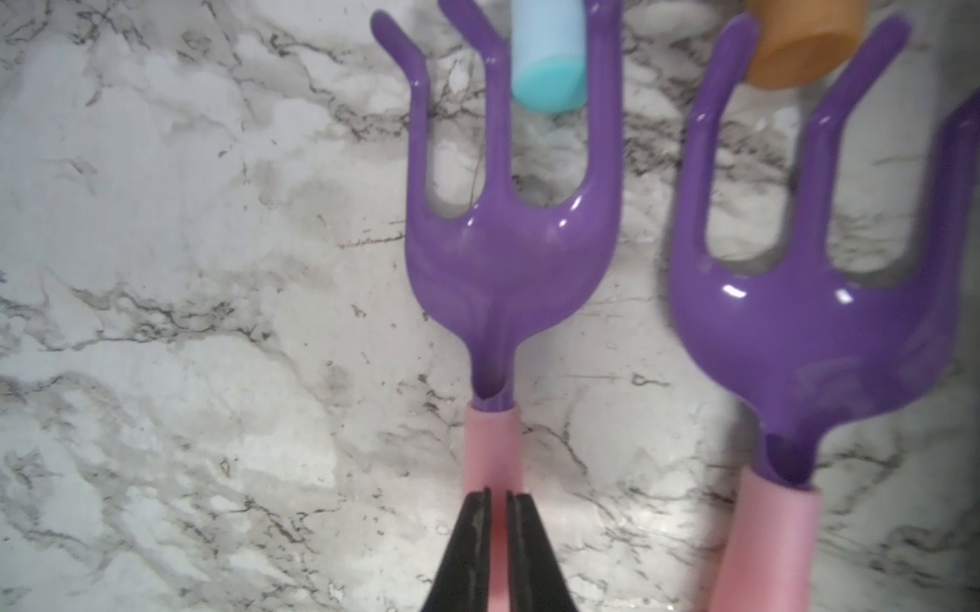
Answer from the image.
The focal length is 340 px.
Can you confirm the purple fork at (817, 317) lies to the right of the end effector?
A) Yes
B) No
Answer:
A)
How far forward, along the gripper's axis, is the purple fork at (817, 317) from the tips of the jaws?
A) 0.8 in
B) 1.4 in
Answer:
A)
